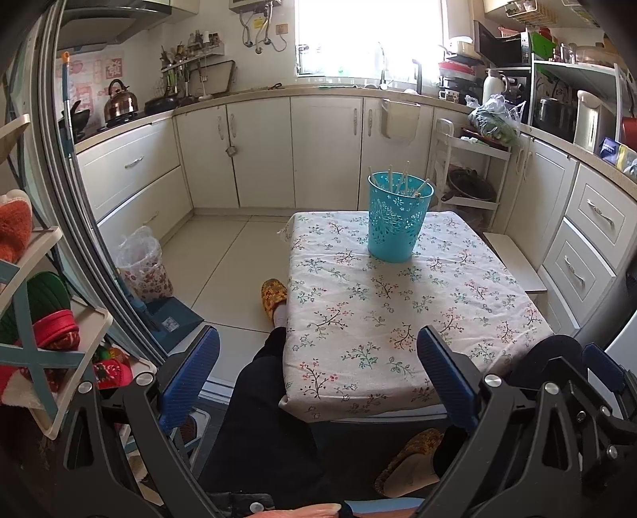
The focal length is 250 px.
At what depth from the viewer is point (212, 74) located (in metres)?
1.29

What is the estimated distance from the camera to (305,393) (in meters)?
0.28

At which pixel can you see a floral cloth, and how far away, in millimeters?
(378, 319), 379 millimeters

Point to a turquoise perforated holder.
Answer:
[399,217]

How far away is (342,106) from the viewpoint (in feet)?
3.45

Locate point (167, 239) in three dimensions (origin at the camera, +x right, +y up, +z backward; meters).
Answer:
(-0.917, 0.119, -1.297)

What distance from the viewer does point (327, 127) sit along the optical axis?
1130mm

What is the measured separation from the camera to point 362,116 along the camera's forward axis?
106.6 cm

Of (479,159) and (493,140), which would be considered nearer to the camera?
(493,140)

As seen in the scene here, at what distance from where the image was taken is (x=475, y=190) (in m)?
1.02

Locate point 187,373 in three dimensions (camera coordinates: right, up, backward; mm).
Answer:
(-49, -43, -76)

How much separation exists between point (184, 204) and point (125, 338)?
3.824ft

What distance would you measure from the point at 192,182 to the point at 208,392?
1272mm

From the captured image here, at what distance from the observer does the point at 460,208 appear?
42.87 inches

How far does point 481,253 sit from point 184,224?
64.47 inches

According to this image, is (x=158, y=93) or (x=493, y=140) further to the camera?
(x=158, y=93)

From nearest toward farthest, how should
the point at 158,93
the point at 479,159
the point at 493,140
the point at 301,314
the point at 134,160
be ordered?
the point at 301,314 → the point at 493,140 → the point at 134,160 → the point at 479,159 → the point at 158,93

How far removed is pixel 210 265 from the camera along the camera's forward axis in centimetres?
116.2

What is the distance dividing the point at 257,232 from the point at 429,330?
1.37 m

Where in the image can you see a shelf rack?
(58, 359)
